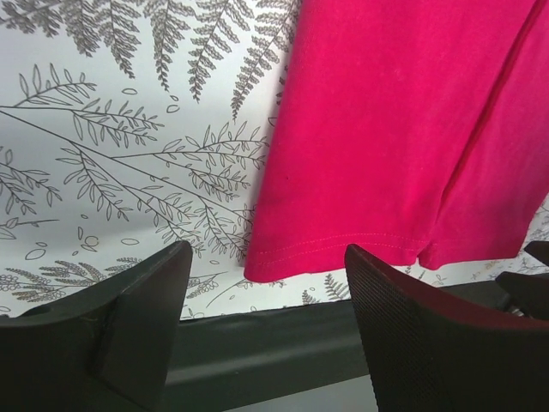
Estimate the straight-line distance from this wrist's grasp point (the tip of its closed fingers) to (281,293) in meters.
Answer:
0.09

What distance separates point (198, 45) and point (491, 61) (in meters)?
0.15

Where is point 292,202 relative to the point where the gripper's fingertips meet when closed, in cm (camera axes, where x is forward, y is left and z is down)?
(2.4, -1.4, -2.1)

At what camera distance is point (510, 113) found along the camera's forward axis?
19.9 centimetres

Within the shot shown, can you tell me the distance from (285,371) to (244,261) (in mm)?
142

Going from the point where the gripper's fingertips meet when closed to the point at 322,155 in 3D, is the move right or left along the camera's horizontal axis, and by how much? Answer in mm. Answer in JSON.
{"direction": "right", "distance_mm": 28}

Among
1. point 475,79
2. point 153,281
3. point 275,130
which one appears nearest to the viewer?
point 153,281

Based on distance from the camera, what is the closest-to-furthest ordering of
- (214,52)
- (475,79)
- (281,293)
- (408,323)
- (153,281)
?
(408,323)
(153,281)
(214,52)
(475,79)
(281,293)

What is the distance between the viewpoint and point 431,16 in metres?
0.15

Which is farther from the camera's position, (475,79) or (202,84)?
(475,79)

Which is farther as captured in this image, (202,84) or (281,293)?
(281,293)

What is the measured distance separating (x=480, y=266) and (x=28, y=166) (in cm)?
34.2

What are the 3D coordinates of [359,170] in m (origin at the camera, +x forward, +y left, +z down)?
(0.180, -0.049, -0.021)

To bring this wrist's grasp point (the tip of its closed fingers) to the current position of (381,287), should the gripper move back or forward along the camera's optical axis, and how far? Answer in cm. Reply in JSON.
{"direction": "back", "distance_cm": 5.1}

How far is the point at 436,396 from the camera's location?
0.07 meters

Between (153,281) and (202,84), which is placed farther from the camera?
(202,84)

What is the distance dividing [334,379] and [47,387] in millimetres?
320

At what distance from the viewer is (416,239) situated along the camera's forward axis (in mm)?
224

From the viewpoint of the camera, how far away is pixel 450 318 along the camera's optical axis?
0.07 meters

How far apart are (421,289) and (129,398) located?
83mm

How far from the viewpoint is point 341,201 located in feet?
0.61

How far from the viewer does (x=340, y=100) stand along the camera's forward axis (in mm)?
153

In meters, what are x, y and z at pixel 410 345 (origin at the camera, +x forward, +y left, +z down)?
(0.079, -0.034, 0.032)

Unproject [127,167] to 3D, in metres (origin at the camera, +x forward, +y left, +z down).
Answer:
(0.141, 0.059, -0.017)

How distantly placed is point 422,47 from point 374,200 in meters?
0.08

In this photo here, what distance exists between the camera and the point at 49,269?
6.11 inches

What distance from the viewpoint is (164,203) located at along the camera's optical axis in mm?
157
